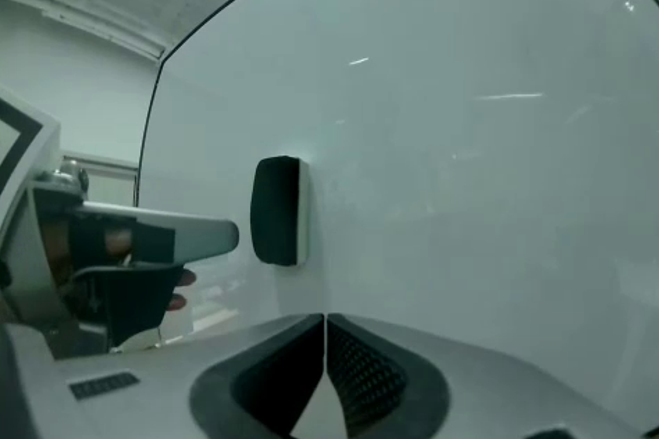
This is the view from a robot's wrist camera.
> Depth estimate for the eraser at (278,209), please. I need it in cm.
around 20.3 centimeters
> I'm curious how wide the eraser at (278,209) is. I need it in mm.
around 59 millimeters
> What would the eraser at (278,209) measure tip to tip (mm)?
around 110 millimeters
